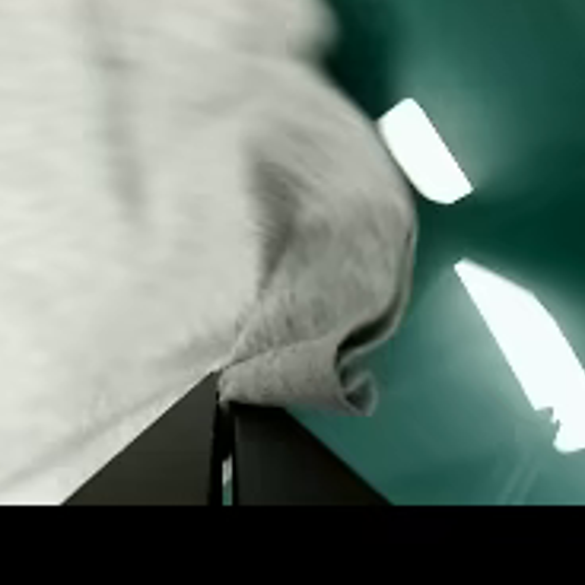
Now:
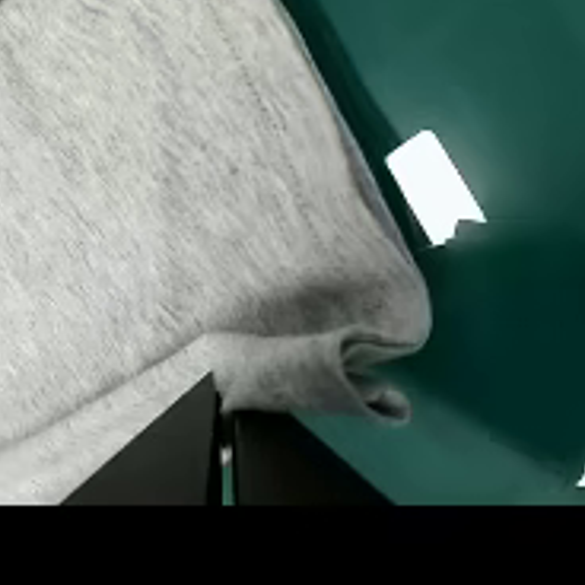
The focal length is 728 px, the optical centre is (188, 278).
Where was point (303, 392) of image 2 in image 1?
moved
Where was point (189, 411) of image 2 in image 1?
on the gripper
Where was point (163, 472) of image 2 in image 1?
on the gripper
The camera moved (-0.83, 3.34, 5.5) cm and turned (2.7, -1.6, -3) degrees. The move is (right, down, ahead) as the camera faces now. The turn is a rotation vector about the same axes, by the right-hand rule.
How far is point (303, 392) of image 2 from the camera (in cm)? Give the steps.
Same point in image 1: it moved, so can't triangulate
Depth ≈ 14.6 cm
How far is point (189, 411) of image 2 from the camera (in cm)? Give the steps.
Same point in image 1: it moves with the camera, so can't triangulate
Depth ≈ 14.1 cm
